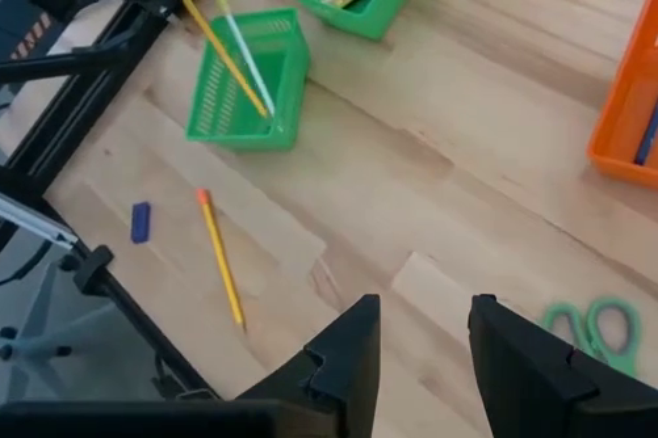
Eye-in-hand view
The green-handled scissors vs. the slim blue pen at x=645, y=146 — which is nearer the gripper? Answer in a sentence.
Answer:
Comparing the green-handled scissors with the slim blue pen at x=645, y=146, the fingertips are nearer to the green-handled scissors.
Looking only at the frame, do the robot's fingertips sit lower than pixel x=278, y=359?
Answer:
No.
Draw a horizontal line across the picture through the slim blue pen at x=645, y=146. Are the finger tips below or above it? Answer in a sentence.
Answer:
The finger tips appear below the slim blue pen at x=645, y=146 in the picture.
